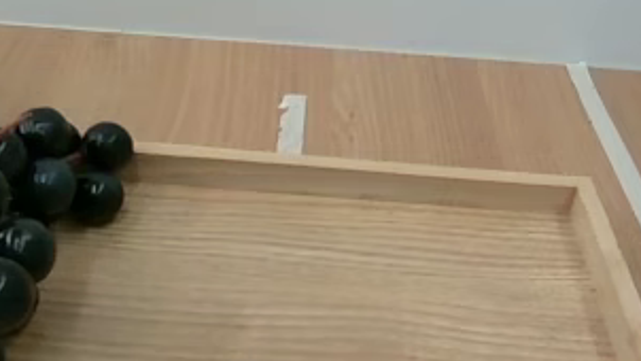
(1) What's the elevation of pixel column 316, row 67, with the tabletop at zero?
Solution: ~0.0 cm.
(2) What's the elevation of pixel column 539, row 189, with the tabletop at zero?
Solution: ~2.0 cm.
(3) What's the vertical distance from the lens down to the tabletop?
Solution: ~21.8 cm.
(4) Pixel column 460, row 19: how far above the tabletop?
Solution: ~2.3 cm.
